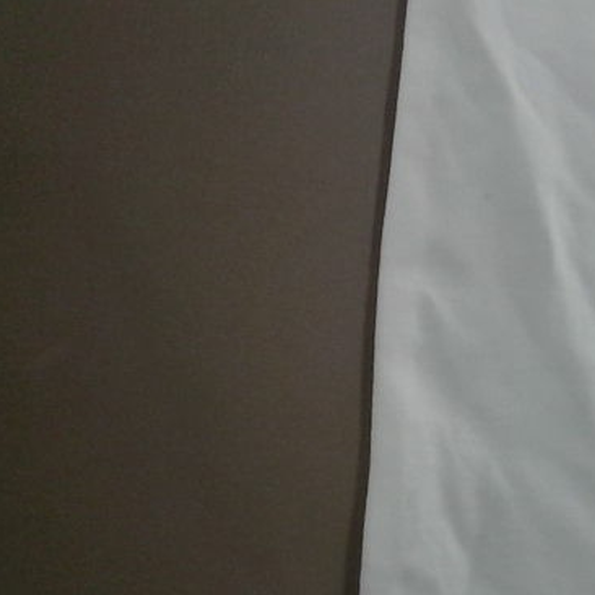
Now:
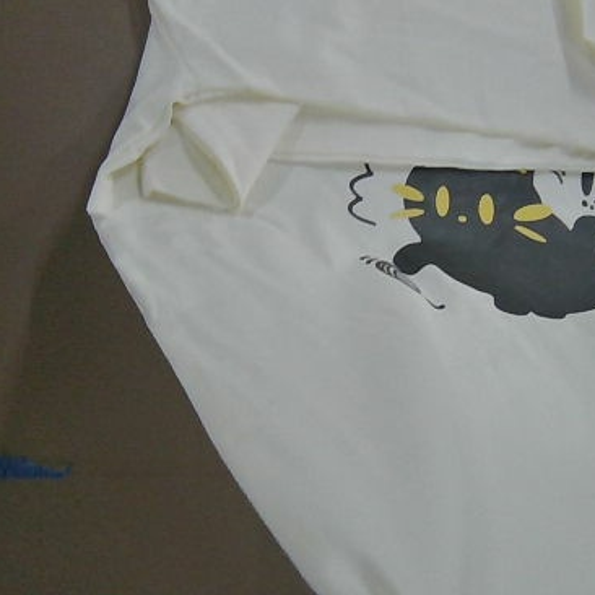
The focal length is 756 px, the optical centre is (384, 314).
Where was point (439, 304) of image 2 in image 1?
out of view
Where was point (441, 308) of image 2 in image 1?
out of view
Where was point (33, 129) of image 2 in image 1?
[286, 25]
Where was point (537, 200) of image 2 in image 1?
out of view
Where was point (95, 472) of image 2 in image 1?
out of view
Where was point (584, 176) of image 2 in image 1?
out of view
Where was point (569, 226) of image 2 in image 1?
out of view
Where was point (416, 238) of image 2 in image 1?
out of view
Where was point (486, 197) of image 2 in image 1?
out of view
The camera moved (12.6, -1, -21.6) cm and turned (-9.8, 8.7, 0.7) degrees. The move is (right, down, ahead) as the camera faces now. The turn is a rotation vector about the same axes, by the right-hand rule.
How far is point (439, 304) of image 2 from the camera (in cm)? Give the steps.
Match in image 1: out of view, so can't triangulate
Depth by eye ≈ 40.1 cm
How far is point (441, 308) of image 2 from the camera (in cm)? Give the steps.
Match in image 1: out of view, so can't triangulate
Depth by eye ≈ 40.0 cm
